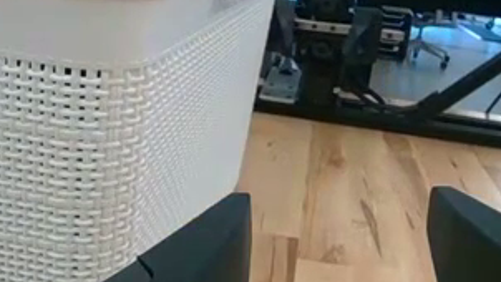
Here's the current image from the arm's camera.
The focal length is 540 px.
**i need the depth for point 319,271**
Around 16.2 in

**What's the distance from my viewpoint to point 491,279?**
Around 3.1 in

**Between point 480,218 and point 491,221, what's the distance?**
Around 0.1 in

